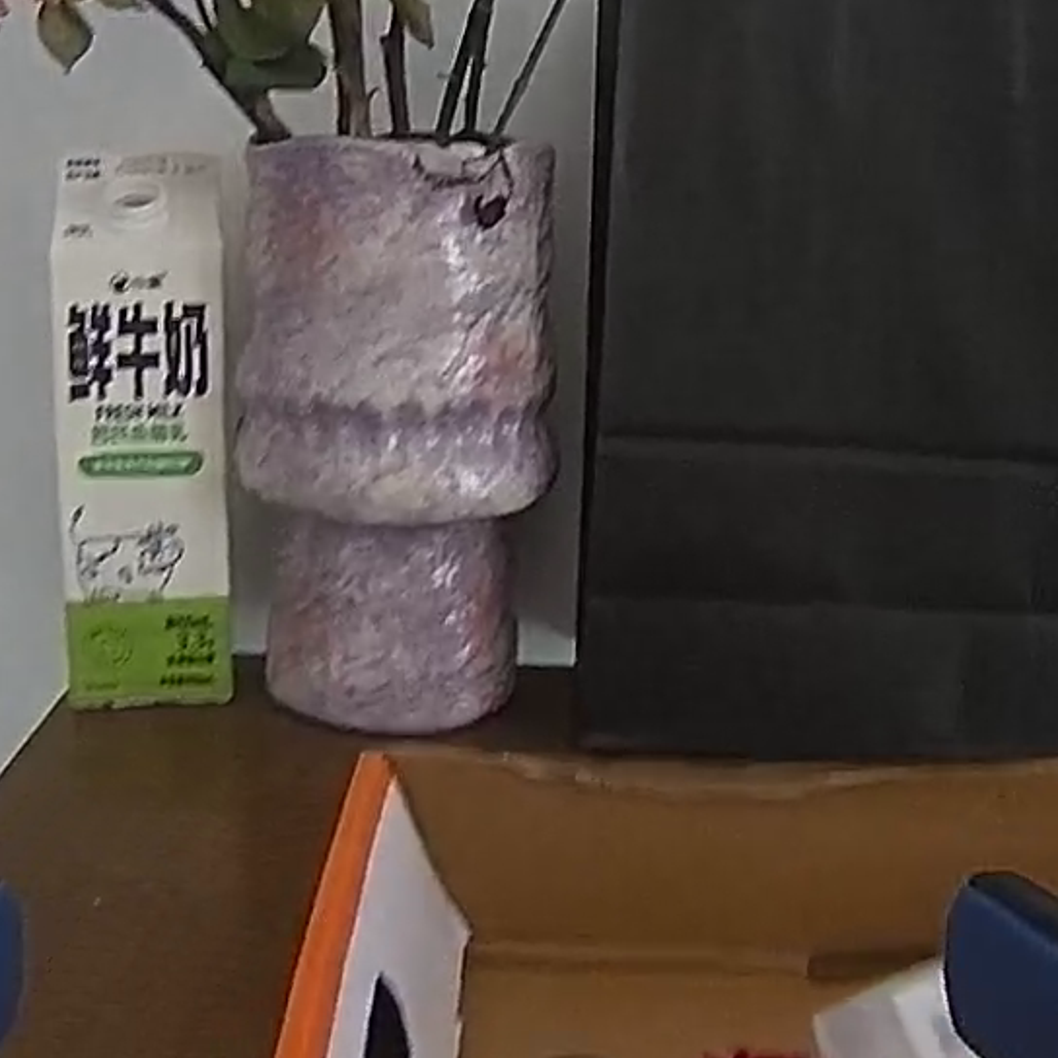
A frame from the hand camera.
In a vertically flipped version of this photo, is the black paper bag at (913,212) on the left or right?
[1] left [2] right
2
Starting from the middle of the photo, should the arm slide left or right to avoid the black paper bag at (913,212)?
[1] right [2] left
2
